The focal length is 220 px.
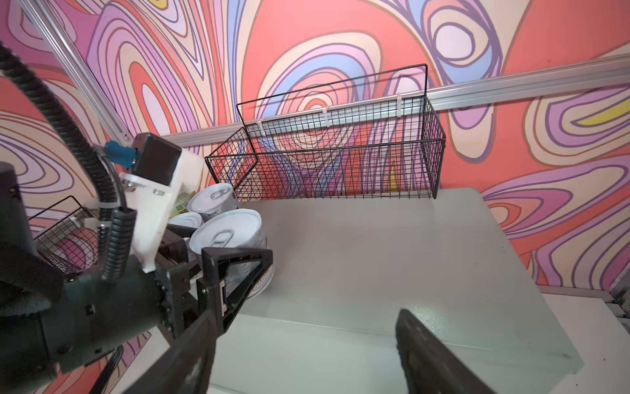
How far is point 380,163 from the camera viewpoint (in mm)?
506

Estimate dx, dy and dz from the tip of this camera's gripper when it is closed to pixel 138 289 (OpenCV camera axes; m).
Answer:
(-0.116, 0.012, 0.064)

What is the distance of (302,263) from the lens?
28.8cm

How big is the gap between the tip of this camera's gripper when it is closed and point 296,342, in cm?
19.5

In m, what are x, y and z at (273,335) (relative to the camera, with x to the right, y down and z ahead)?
(-0.033, 0.153, 0.259)

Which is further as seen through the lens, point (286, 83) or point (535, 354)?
point (286, 83)

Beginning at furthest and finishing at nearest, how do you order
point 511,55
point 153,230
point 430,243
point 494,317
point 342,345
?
point 511,55, point 430,243, point 342,345, point 494,317, point 153,230

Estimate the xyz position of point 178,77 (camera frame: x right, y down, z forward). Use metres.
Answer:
(-0.301, -0.270, 0.537)

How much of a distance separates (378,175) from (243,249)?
405mm

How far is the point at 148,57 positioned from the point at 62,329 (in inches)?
23.61

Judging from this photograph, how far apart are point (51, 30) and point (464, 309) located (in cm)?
93.4

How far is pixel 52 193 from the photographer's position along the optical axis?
0.530 metres

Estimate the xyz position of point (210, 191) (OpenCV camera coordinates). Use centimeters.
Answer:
(-15.6, -0.8, 37.7)

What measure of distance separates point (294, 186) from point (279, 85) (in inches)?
9.52

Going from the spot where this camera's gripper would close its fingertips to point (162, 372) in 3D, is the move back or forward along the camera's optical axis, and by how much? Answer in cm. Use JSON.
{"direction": "back", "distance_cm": 3.1}

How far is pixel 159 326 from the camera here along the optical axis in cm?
18.0

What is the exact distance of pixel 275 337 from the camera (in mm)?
262

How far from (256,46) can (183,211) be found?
340 millimetres

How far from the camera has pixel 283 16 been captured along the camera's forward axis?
0.412 m

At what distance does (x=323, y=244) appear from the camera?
304 millimetres

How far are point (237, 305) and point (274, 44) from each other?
0.447 metres

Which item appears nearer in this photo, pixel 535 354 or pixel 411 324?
pixel 411 324

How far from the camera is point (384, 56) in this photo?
398 millimetres

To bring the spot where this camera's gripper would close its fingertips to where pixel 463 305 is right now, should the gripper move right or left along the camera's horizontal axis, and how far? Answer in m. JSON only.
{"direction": "right", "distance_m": 0.150}

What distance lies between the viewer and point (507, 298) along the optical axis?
0.650 feet

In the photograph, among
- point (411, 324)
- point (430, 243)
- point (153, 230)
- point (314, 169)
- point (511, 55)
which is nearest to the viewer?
point (411, 324)

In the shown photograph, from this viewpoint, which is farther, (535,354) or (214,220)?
(214,220)
